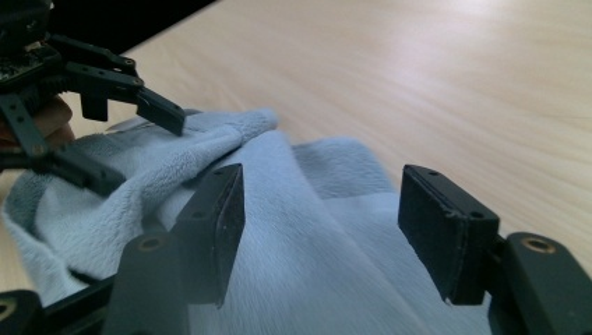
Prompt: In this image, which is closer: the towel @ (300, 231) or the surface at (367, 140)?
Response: The towel @ (300, 231).

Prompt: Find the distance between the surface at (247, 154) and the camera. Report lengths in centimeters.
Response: 23.9 cm.

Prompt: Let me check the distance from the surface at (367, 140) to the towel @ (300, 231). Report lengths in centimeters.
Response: 9.9 cm.

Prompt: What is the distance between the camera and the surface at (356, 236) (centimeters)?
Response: 19.0 cm.

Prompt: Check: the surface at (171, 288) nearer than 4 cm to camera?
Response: Nope.

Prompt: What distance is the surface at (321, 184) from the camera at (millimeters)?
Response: 224 mm.

